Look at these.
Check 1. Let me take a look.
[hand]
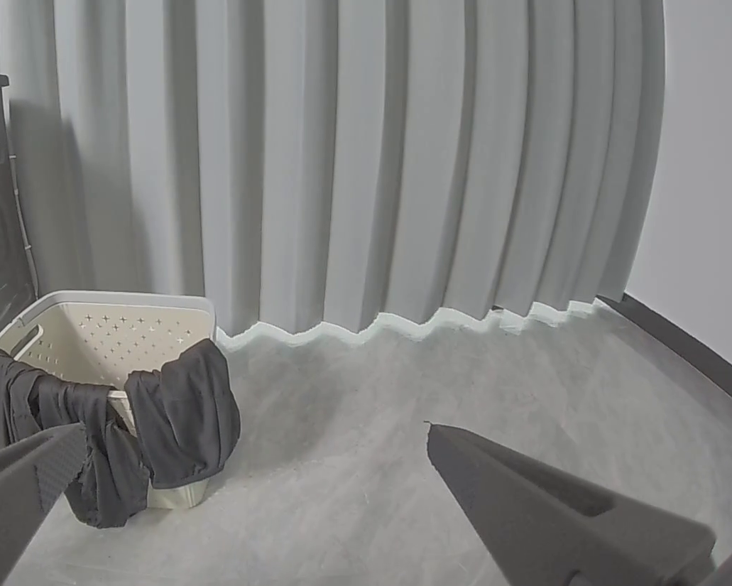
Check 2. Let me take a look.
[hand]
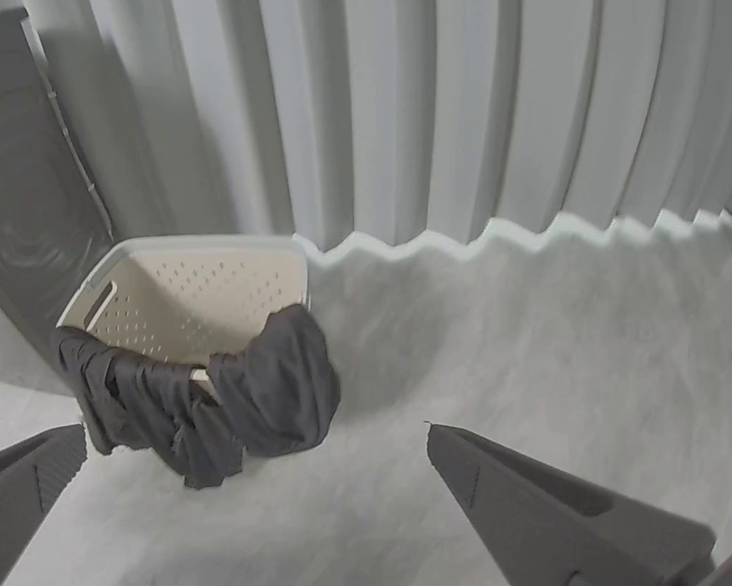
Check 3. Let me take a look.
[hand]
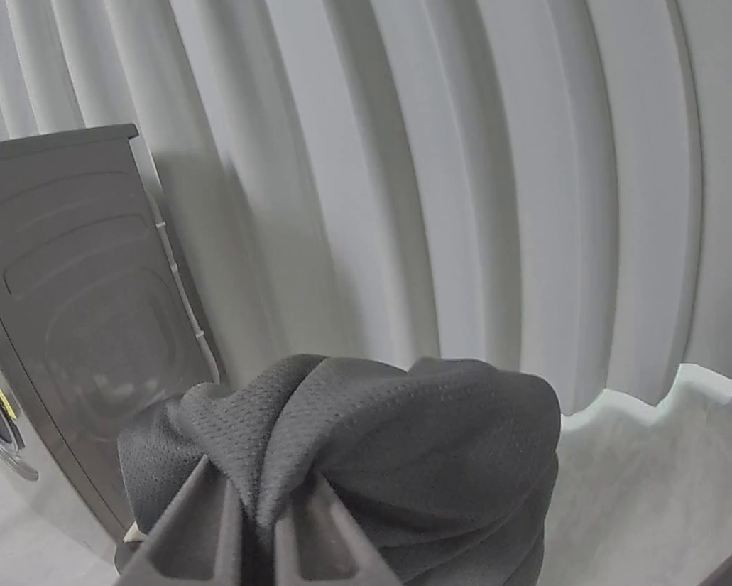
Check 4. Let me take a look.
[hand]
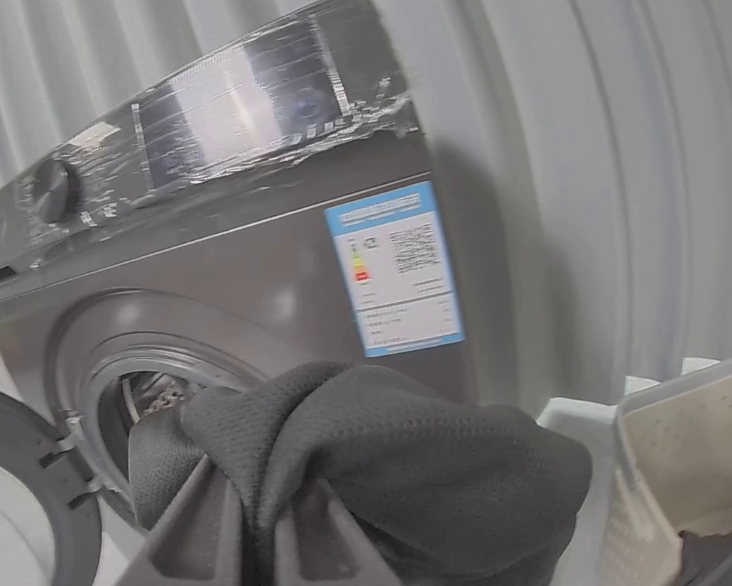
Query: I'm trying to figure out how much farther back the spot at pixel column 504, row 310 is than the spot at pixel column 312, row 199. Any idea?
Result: Roughly 59.5cm farther from the camera.
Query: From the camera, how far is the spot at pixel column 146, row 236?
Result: Around 24.9cm.
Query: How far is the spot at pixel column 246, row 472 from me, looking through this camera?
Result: Maybe 7.0cm.
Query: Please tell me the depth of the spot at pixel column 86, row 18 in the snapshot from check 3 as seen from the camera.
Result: About 58.7cm.
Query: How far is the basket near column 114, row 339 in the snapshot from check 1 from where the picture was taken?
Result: Roughly 66.0cm from the viewpoint.
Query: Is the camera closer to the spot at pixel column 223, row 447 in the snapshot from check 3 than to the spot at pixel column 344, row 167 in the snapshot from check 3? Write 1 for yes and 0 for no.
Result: 1
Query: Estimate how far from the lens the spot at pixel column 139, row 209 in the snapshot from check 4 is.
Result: It's 23.6cm away.
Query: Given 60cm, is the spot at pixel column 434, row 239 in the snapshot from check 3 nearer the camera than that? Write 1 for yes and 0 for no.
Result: 0
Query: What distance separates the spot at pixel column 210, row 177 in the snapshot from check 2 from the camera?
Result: Roughly 94.4cm from the viewpoint.
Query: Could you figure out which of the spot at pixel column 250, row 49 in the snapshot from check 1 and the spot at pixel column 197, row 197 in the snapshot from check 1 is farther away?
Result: The spot at pixel column 197, row 197 in the snapshot from check 1 is the farther one.
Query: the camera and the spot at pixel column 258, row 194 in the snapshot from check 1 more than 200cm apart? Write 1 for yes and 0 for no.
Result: 0
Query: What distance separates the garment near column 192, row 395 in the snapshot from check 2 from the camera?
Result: I'd say 44.8cm.
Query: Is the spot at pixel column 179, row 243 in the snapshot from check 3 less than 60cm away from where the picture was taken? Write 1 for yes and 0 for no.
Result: 0
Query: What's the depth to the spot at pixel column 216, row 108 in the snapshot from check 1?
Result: 83.3cm.
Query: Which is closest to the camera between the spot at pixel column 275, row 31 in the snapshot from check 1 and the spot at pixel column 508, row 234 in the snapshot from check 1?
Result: The spot at pixel column 275, row 31 in the snapshot from check 1 is closer to the camera.
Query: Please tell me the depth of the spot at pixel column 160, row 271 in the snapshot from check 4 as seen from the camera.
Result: Depth: 26.1cm.
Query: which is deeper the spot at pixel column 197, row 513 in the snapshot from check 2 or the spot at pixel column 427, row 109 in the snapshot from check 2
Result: The spot at pixel column 427, row 109 in the snapshot from check 2, by depth.
